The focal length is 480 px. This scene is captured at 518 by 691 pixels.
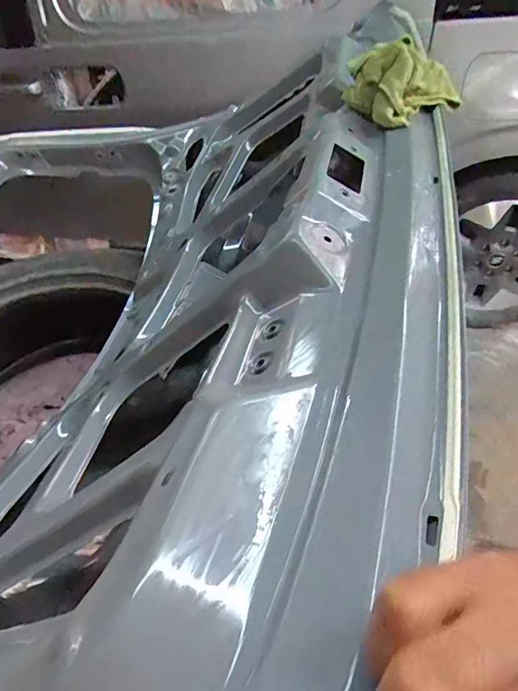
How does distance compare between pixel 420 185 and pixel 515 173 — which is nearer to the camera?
pixel 420 185

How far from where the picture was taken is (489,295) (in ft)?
6.651

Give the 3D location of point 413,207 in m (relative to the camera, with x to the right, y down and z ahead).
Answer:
(0.150, -0.134, 0.462)

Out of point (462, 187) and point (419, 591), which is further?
point (462, 187)

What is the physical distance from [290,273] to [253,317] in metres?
0.053

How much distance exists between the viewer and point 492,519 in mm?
1443

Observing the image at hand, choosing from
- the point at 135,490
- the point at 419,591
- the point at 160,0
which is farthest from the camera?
the point at 160,0

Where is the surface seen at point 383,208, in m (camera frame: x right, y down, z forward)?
(0.123, -0.135, 0.470)

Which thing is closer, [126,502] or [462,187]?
[126,502]

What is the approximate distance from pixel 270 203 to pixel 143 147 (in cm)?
55.8

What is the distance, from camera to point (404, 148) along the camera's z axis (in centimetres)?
52.7

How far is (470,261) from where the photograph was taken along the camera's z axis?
1.963 m

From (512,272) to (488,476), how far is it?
0.887 meters

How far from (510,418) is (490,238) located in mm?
683

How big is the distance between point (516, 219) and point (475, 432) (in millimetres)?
828

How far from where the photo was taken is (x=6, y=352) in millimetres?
1060

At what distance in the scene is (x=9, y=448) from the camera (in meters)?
0.956

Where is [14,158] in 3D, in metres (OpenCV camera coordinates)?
(-0.609, -0.466, 1.183)

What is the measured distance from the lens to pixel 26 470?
0.503 metres

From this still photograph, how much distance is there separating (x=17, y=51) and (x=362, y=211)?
6.924 ft

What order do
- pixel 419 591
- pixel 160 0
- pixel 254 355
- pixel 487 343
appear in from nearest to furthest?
pixel 419 591
pixel 254 355
pixel 160 0
pixel 487 343

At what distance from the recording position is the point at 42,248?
8.539 ft

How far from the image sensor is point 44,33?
1.876m
